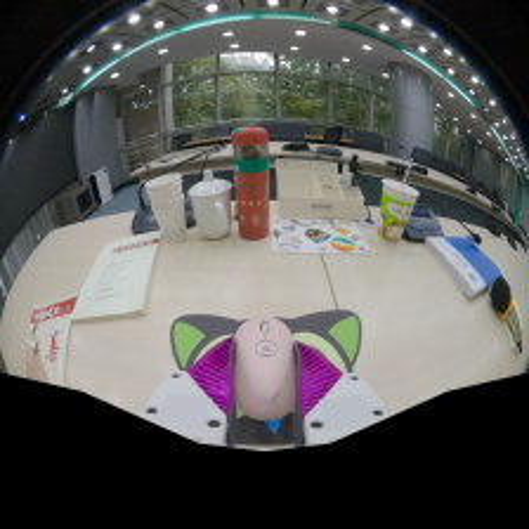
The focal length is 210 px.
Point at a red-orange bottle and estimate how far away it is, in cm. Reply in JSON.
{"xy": [251, 185], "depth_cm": 34.9}
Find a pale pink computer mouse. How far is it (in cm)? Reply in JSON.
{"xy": [263, 362], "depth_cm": 12.7}
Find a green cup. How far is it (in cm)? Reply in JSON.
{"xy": [397, 211], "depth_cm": 34.9}
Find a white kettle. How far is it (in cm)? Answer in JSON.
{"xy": [211, 206], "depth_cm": 36.7}
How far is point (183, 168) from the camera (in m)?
1.398
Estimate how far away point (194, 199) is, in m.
0.363
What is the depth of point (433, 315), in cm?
24.9
